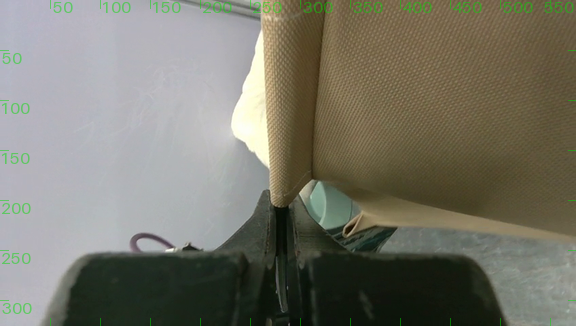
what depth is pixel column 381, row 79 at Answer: Roughly 8.8 centimeters.
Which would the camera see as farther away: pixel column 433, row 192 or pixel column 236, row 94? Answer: Pixel column 236, row 94.
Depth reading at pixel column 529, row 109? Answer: Roughly 8.3 centimeters.
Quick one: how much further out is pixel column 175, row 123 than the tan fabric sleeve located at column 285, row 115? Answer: Roughly 60.7 centimeters.
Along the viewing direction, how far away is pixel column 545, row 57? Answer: Roughly 7.6 centimeters.
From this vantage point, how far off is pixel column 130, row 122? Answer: Roughly 65.1 centimeters.
